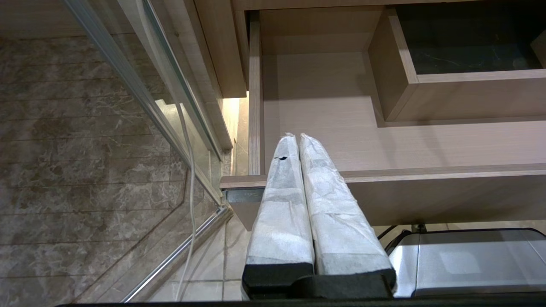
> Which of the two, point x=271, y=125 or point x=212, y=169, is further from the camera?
Point x=212, y=169.
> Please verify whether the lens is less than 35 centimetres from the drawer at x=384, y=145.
No.
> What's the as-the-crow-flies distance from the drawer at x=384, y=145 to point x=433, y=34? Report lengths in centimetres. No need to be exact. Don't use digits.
Thirty-six centimetres.
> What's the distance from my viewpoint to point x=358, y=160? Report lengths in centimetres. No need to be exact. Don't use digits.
Fifty centimetres.
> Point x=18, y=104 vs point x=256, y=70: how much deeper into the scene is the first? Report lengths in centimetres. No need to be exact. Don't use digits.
Thirty-seven centimetres.
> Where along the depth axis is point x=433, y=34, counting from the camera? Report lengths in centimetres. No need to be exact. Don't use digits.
Sixty-five centimetres.
